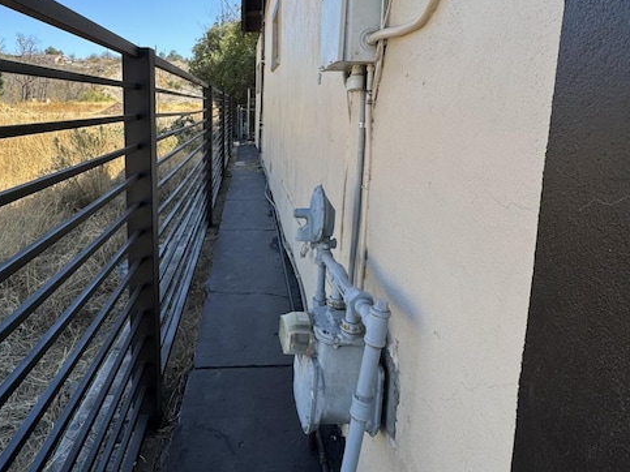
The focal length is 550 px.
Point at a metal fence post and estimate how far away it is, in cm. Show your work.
Position in the image: (144, 213)
Edge pixels: (138, 51), (154, 416)
Size in the image = √((154 − 138)² + (416 − 51)²) = 365 px
Real size ≈ 139.4 cm
Distance = focal length × real size / size in the image = 550 × 139.4 / 365 = 210.1 cm
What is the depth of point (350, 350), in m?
1.556
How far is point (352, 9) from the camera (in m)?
1.622
